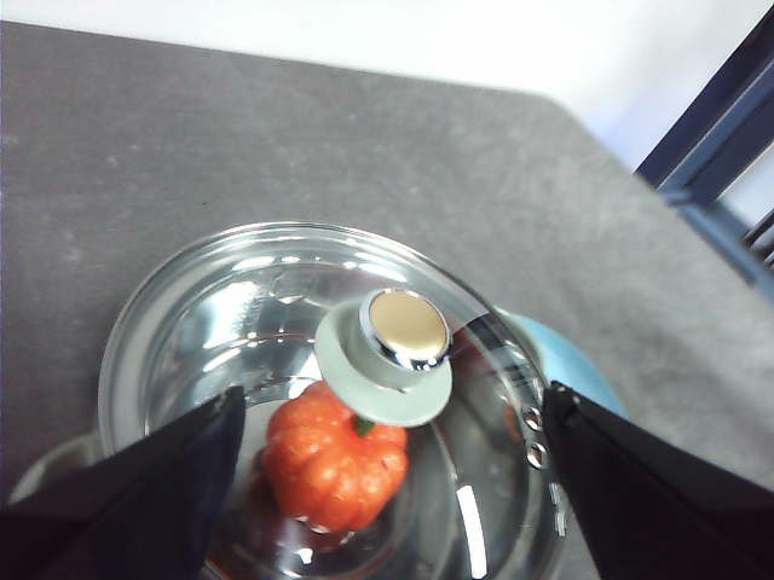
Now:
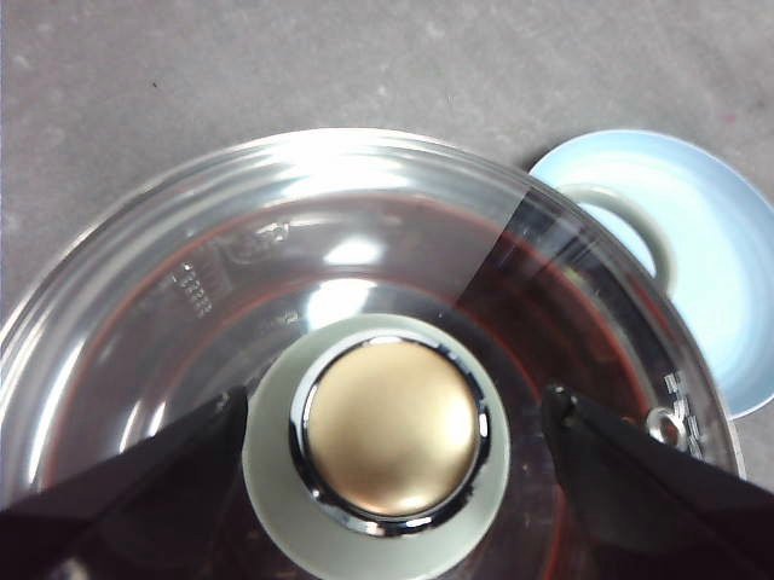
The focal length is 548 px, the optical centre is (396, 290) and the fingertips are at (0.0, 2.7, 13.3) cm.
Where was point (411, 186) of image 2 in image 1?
[406, 282]
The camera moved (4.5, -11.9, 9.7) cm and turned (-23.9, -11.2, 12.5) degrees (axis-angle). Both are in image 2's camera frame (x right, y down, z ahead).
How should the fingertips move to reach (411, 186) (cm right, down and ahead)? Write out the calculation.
In image 1: (406, 282)
Lens distortion: small
With the camera's turn undone = (406, 282) rotated by (23.9, 11.2, -12.5) degrees = (493, 20)
Parallax in y = 20 - 186 = -166 px
Pixels from centre = 20 - 290 = -270 px
Depth = (focal length * move down - pixels from centre * move ahead) / parallax = (548 * (-11.9) - (-270) * 9.7) / (-166) = (-6521.2 - (-2619)) / (-166) = -3902.2 / (-166) = 23.5 cm
Right of the camera = (x - centre x) * depth / focal length = (411 - 396) * 23.5 / 548 = 0.6 cm
Down from the camera = (y - centre y) * depth / focal length = (186 - 290) * 23.5 / 548 = -4.5 cm
From the fingertips = (right, down, depth) - fingertips = (0.6, -4.5, 23.5) - (0.0, 2.7, 13.3) = (0.6, -7.2, 10.2) cm
Between the fingers? no
